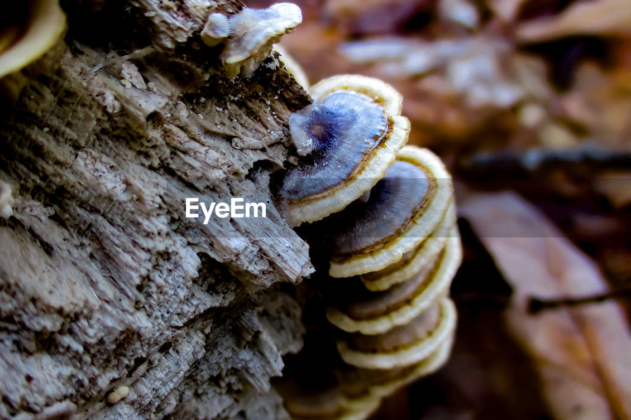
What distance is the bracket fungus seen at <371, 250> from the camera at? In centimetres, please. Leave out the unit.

8.9

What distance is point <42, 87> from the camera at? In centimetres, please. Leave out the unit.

7.6

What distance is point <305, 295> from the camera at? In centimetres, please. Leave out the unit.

10.6

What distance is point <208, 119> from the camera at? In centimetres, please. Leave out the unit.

8.5

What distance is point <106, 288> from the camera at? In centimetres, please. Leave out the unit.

7.8

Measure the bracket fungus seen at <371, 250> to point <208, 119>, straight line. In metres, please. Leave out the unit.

0.033

